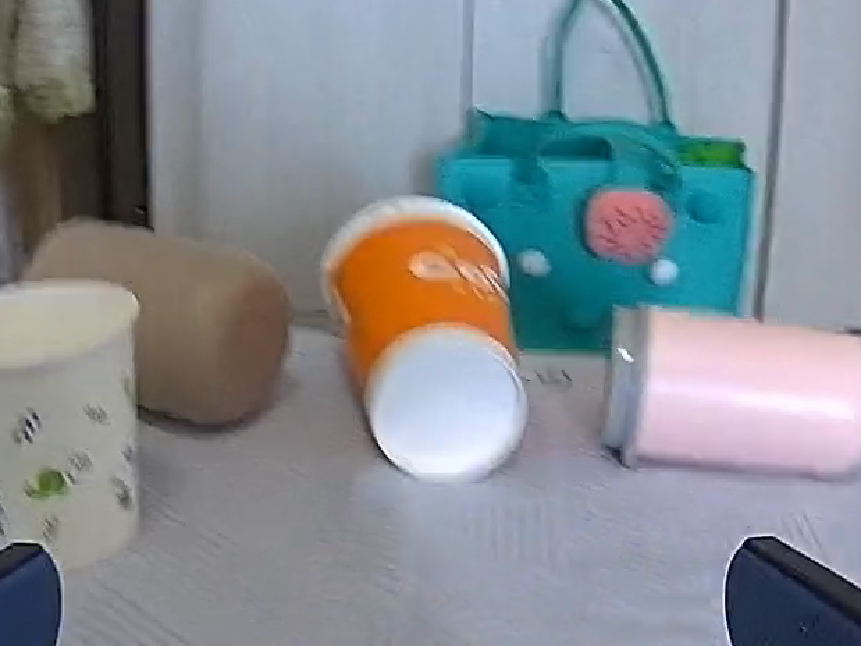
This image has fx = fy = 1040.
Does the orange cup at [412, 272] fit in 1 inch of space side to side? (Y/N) N.
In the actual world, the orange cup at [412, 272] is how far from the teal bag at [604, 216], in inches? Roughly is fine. Around 20 inches.
